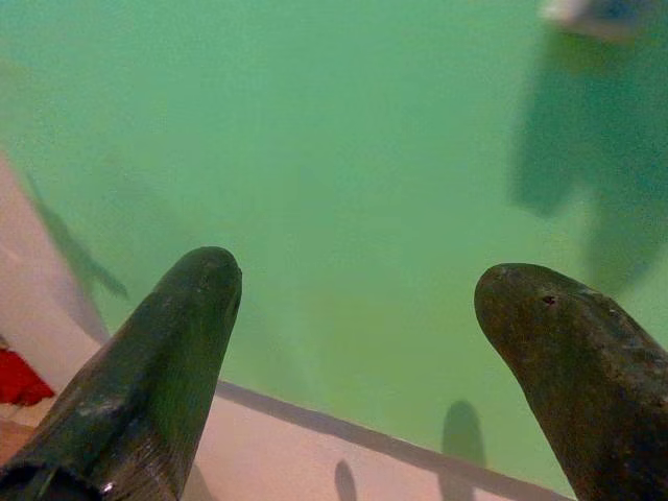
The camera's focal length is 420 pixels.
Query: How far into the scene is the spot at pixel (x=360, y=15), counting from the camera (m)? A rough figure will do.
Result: Its depth is about 0.10 m.
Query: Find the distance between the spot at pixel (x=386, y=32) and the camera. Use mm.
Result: Depth: 105 mm.
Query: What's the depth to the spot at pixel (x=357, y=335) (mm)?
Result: It's roughly 178 mm from the lens.
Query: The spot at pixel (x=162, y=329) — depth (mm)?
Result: About 66 mm.
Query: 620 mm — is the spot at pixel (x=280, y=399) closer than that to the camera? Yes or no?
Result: yes
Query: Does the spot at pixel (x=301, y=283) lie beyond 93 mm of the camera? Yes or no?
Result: yes
